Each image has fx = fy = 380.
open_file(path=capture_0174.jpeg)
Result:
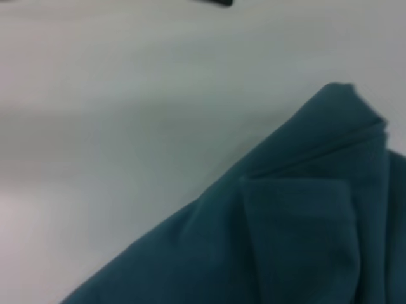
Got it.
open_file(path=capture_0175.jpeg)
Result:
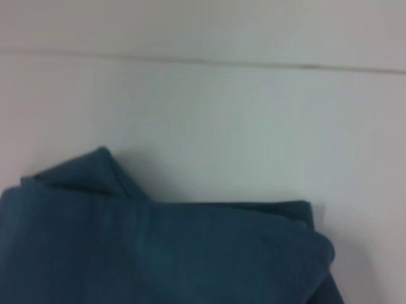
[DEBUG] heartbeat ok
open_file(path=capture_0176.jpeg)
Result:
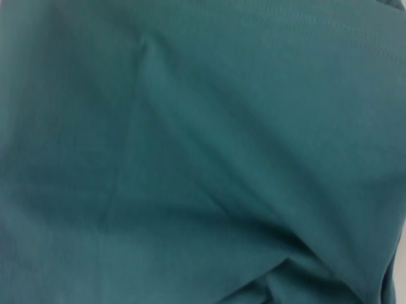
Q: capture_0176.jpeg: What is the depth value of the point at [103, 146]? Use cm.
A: 21 centimetres
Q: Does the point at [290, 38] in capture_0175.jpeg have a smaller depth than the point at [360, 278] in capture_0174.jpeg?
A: No
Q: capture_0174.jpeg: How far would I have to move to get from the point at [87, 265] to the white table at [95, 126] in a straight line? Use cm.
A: 10 centimetres
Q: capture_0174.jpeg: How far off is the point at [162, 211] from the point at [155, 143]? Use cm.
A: 5 centimetres
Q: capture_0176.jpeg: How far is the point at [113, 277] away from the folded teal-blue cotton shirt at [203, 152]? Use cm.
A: 8 centimetres
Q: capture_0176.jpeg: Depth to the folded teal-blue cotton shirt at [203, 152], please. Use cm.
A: 21 centimetres
